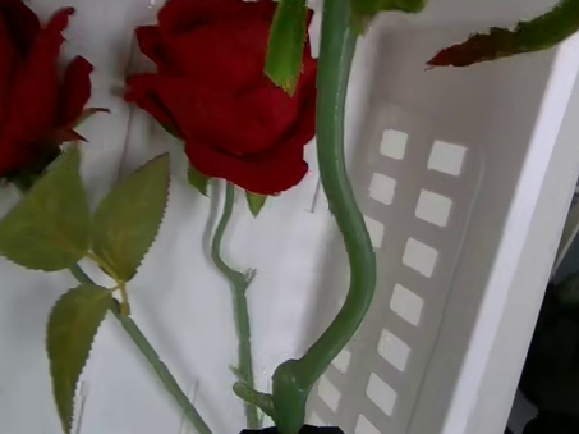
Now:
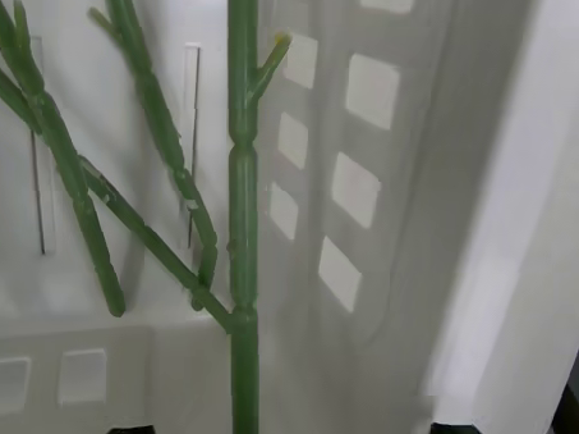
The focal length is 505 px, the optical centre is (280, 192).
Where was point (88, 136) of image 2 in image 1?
[210, 422]
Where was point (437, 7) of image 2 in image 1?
[401, 424]
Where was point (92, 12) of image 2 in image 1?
[228, 367]
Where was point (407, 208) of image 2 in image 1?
out of view
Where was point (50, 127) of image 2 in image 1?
[192, 420]
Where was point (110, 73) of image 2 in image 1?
[228, 391]
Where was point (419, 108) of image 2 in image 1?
out of view
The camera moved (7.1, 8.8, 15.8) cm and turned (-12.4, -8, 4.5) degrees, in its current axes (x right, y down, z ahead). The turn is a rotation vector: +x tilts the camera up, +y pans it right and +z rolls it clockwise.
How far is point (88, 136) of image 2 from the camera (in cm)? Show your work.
Same point in image 1: (210, 422)
Lens distortion: small
With the camera's turn undone = (210, 422) rotated by (12.4, 8, -4.5) degrees = (296, 301)
Parallax in x = 296 − 88 = 208 px
Pixels from centre = 296 − 280 = 16 px
Depth = (focal length × move right − pixels from centre × move ahead) / parallax = (505 × 7.1 − 16 × 15.8) / 208 = (3585.5 − 252.8) / 208 = 3332.7 / 208 = 16.0 cm
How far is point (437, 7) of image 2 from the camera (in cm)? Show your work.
Same point in image 1: (401, 424)
Lens distortion: small
With the camera's turn undone = (401, 424) rotated by (12.4, 8, -4.5) degrees = (481, 297)
Parallax in y = 297 − 7 = 290 px
Pixels from centre = 297 − 192 = 105 px
Depth = (focal length × move down − pixels from centre × move ahead) / parallax = (505 × 8.8 − 105 × 15.8) / 290 = (4444 − 1659) / 290 = 2785 / 290 = 9.6 cm
